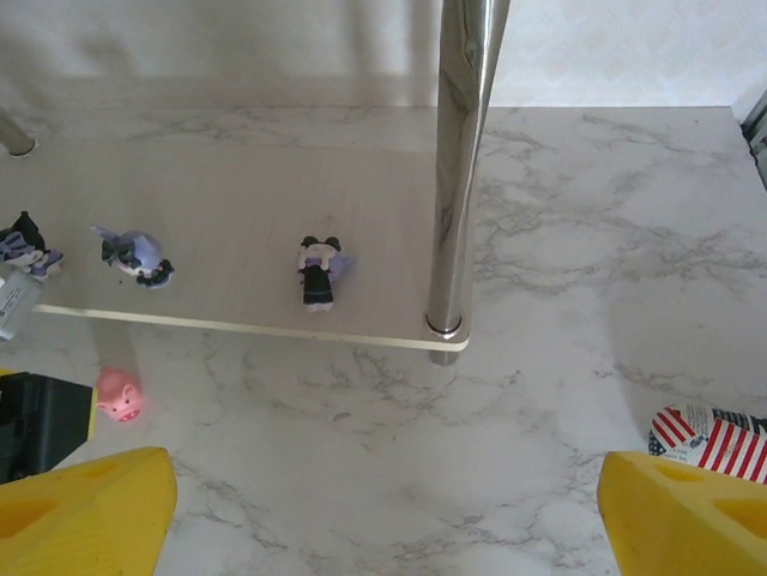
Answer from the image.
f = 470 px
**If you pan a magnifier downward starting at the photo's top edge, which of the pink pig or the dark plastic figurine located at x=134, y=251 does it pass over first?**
the dark plastic figurine

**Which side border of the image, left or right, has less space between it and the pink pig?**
left

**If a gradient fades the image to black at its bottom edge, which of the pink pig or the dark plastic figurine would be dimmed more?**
the pink pig

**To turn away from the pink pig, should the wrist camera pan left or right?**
right

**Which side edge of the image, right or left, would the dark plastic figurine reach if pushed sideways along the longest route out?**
right

